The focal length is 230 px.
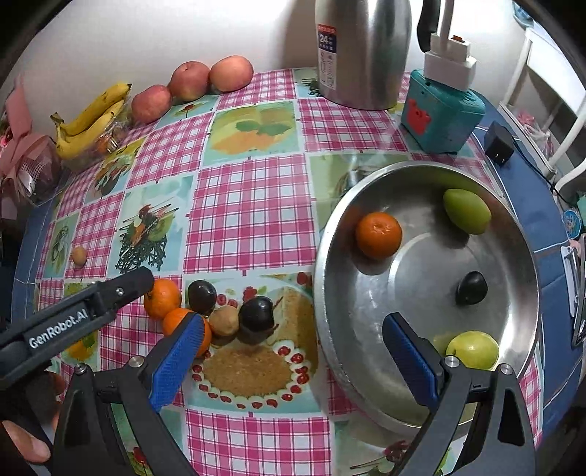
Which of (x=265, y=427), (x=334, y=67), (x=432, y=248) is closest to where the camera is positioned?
(x=265, y=427)

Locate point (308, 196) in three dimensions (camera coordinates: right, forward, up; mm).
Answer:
(16, 205, 52)

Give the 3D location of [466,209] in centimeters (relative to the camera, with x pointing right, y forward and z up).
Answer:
(15.6, 15.5, 3.8)

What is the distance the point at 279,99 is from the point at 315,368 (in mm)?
333

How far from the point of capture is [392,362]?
0.147 m

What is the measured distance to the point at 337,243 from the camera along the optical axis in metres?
0.159

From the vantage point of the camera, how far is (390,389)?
0.134m

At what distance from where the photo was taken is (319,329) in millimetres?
133

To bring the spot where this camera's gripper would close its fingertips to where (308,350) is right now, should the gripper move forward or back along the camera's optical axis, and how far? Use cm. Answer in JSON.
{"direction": "forward", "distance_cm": 3.0}

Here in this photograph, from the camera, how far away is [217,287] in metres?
0.183

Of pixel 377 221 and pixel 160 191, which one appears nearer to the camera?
pixel 377 221

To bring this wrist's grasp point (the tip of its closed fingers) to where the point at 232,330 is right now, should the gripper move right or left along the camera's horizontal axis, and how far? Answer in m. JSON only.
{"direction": "left", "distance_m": 0.045}

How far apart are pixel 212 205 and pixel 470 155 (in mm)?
334

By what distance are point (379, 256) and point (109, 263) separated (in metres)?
0.290

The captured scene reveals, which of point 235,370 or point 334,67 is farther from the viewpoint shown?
point 334,67

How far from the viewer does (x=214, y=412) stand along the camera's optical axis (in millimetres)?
144

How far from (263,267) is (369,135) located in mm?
195

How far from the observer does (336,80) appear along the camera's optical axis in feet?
0.743

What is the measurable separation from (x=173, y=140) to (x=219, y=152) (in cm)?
9.5

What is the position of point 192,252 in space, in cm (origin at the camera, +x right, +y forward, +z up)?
(-9.4, 19.7, 0.0)

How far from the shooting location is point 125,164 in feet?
0.858

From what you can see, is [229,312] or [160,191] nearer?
[229,312]

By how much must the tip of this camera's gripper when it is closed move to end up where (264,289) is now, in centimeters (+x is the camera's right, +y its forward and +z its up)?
(-2.3, 5.0, 0.6)

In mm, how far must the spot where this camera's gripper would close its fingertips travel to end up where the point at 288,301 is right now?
45

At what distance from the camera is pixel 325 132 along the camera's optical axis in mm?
235

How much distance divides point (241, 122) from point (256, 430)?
1.106 feet

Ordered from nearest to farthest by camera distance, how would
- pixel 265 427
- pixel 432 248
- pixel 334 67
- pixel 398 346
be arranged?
pixel 398 346 → pixel 265 427 → pixel 432 248 → pixel 334 67
